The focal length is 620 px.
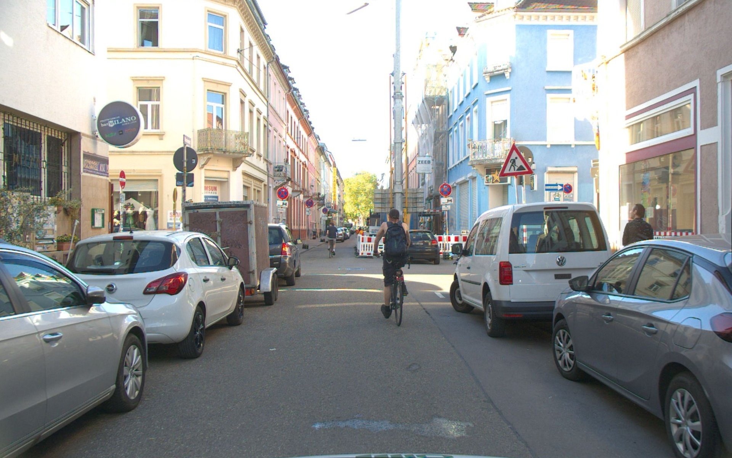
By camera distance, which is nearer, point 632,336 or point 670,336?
point 670,336

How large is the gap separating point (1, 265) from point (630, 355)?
14.8 ft

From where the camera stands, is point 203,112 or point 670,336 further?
point 203,112

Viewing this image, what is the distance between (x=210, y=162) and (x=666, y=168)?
20.0 meters

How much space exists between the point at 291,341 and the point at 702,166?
7572 mm

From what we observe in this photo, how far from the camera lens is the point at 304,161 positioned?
6457 cm

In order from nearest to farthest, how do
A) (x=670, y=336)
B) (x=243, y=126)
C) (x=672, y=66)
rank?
1. (x=670, y=336)
2. (x=672, y=66)
3. (x=243, y=126)

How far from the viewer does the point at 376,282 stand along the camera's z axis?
669 inches

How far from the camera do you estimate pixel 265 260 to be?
1279cm

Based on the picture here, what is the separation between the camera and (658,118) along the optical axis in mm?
13521

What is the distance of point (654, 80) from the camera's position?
40.7 feet

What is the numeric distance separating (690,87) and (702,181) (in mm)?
1676

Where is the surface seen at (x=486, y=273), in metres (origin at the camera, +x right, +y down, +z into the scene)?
(1.73, 0.70, 9.32)

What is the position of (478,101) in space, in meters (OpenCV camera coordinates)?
(5.37, -5.94, 31.03)

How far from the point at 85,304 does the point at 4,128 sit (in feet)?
26.0

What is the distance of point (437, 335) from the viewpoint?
872 centimetres

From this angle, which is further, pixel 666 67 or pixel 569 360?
pixel 666 67

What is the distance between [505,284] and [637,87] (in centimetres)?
709

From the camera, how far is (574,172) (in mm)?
28674

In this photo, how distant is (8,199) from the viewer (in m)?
9.69

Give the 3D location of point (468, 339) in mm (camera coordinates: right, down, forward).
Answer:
(1318, 1479, 8383)

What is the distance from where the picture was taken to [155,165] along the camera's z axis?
92.9ft

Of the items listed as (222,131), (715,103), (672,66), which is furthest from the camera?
(222,131)
